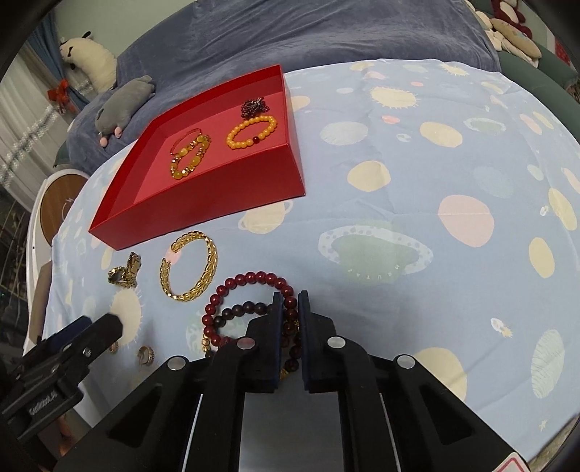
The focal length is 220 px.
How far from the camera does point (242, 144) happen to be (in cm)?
22.8

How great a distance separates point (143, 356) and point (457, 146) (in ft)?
1.109

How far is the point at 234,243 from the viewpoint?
168 mm

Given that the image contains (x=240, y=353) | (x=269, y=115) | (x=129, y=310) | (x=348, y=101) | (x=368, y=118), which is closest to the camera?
(x=240, y=353)

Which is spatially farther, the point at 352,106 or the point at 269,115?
the point at 269,115

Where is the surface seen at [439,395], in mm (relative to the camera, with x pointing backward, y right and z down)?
(-47, 47, 48)

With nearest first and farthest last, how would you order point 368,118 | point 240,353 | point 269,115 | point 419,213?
point 240,353, point 419,213, point 368,118, point 269,115

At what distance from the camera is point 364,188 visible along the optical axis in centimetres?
16.0

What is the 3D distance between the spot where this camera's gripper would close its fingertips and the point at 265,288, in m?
0.024

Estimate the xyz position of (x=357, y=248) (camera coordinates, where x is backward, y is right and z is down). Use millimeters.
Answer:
(-139, 42, 3)

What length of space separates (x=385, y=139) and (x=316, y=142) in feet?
0.221

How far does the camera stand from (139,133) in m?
0.769

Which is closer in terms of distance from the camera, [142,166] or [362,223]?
[362,223]

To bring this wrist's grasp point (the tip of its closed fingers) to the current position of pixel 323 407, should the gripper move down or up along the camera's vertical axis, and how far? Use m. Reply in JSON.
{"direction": "down", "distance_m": 0.053}

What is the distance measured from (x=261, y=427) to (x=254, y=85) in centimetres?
39.6

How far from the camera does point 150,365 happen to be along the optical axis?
0.446 ft

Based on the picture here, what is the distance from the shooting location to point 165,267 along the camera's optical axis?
6.97 inches

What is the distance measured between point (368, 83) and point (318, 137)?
156 mm

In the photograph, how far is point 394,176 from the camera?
158 mm

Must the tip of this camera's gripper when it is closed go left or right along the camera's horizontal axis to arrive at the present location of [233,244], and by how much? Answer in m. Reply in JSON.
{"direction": "left", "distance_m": 0.045}

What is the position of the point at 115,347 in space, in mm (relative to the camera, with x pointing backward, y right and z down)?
(-153, -173, 101)

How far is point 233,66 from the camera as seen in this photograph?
2.204 ft

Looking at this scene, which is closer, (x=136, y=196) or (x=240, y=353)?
(x=240, y=353)

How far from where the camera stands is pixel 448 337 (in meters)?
0.096

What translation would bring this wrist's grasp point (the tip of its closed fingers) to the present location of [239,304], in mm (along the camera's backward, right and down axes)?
(-13, -35, 3)

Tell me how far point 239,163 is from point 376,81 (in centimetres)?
26.9

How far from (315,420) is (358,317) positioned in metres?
0.065
